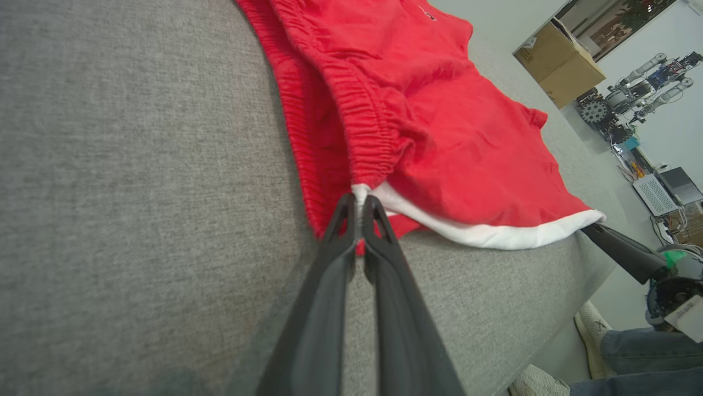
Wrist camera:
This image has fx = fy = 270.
### how far the spot at column 560, row 42 from the spot at column 241, row 251
(Unit: mm)
1288

### Determine whether the spot at column 380, row 139 or the spot at column 613, row 372 is closer to the camera.
spot at column 380, row 139

### Depth to the spot at column 560, row 42, please. (Unit: mm)
933

### distance from the spot at column 632, row 254 to the spot at column 380, row 139 in mm?
259

### Please report the distance between the lens and the spot at column 632, row 254. (Unit: mm)
218

### How far does the spot at column 241, row 251 lie from the point of view of this shot in mm?
94

